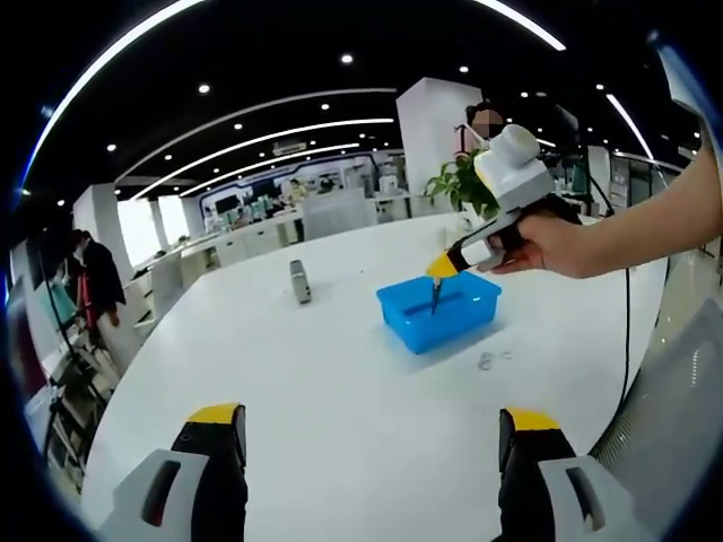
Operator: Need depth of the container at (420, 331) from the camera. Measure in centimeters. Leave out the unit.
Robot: 29.4
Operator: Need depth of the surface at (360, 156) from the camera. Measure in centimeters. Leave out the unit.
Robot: 471.6
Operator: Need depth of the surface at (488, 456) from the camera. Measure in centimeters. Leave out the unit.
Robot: 16.6
